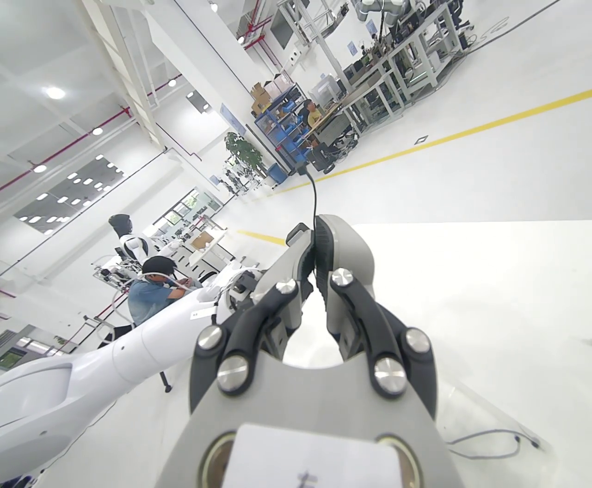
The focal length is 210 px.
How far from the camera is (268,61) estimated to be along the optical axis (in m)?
5.641

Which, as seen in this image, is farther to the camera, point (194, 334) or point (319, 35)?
point (319, 35)

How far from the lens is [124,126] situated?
567.8 centimetres

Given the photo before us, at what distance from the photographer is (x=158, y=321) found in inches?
12.76

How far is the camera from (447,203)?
1.461 metres

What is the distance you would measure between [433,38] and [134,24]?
5.465 m

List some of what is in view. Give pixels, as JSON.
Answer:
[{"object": "zip tie", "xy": [314, 196]}]

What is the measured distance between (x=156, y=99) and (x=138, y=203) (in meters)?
2.879

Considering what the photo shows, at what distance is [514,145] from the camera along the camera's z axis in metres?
1.432

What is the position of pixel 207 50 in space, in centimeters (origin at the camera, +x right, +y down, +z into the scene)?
(-230.4, -386.7, 446.8)

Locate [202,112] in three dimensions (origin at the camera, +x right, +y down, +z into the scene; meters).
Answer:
(-3.299, -3.448, 6.115)

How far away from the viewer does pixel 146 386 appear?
95.51 inches

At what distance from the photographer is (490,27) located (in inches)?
125.23

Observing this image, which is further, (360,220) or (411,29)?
(411,29)

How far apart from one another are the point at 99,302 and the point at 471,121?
727.4 cm

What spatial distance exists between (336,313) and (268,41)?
7.486 metres

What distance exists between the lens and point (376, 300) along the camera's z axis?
42.8 cm

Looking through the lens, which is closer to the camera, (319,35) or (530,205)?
(530,205)
